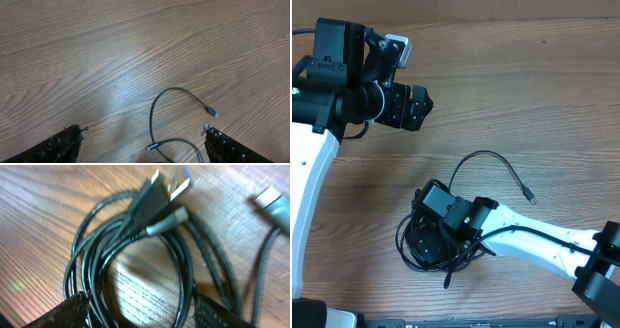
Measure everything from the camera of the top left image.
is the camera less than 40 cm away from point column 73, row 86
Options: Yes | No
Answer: Yes
